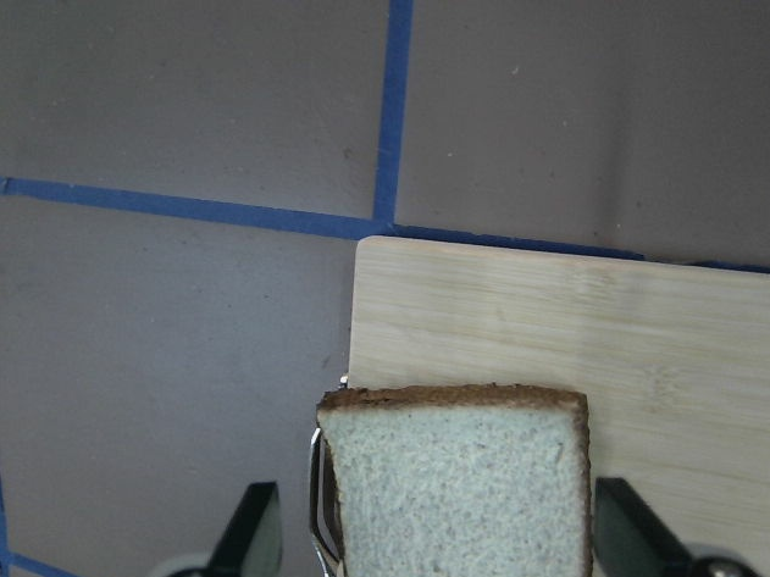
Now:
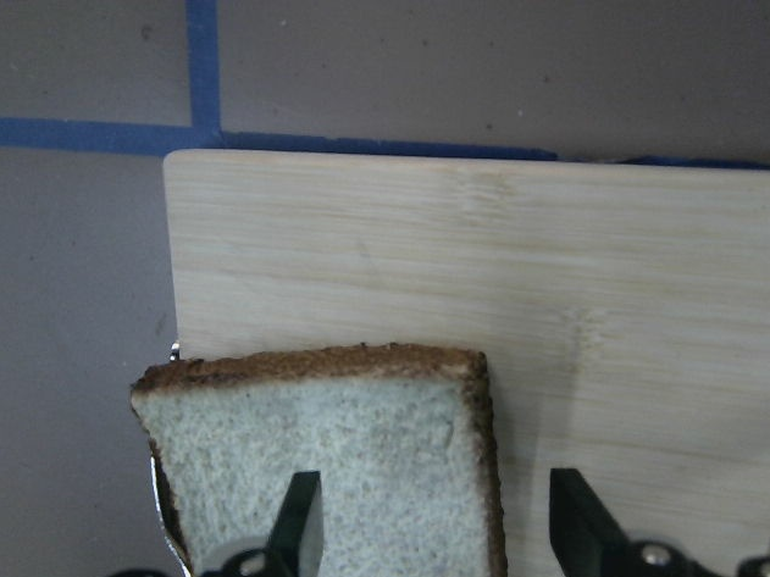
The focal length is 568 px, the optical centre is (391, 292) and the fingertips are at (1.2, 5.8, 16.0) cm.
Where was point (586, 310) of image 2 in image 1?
[663, 367]
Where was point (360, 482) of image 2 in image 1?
[487, 486]
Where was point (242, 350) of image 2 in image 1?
[398, 383]
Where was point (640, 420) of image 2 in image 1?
[701, 450]
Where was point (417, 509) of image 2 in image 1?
[530, 509]
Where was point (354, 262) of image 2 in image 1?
[492, 324]
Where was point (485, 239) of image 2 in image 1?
[591, 313]
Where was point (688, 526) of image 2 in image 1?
[734, 534]
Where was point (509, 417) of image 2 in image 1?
[601, 444]
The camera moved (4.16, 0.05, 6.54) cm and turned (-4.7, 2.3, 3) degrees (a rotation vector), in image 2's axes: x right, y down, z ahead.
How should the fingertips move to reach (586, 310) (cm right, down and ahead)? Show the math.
In image 1: (663, 367)
Lens distortion: small
Corrected for the turn = (663, 367) rotated by (4.7, -2.3, -3) degrees = (636, 306)
Disparity in x = 636 - 586 = 50 px
Pixels from centre = 636 - 391 = 245 px
Depth = (focal length * move right - pixels from centre * move ahead) / disparity = (568 * 4.16 - 245 * 6.54) / 50 = (2362.88 - 1602.3) / 50 = 760.58 / 50 = 15.2 cm
Right of the camera = (x - centre x) * depth / focal length = (586 - 391) * 15.2 / 568 = 5.2 cm
Down from the camera = (y - centre y) * depth / focal length = (310 - 292) * 15.2 / 568 = 0.5 cm
Offset = (right, down, depth) - fingertips = (5.2, 0.5, 15.2) - (1.2, 5.8, 16.0) = (4.0, -5.3, -0.8) cm
Between the fingers? no
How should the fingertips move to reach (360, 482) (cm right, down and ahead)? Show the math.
In image 1: (487, 486)
Lens distortion: small
Corrected for the turn = (487, 486) rotated by (4.7, -2.3, -3) degrees = (470, 430)
Disparity in x = 470 - 360 = 110 px
Pixels from centre = 470 - 391 = 79 px
Depth = (focal length * move right - pixels from centre * move ahead) / disparity = (568 * 4.16 - 79 * 6.54) / 110 = (2362.88 - 516.66) / 110 = 1846.22 / 110 = 16.8 cm
Right of the camera = (x - centre x) * depth / focal length = (360 - 391) * 16.8 / 568 = -0.9 cm
Down from the camera = (y - centre y) * depth / focal length = (482 - 292) * 16.8 / 568 = 5.6 cm
Offset = (right, down, depth) - fingertips = (-0.9, 5.6, 16.8) - (1.2, 5.8, 16.0) = (-2.1, -0.2, 0.8) cm
Between the fingers? maybe
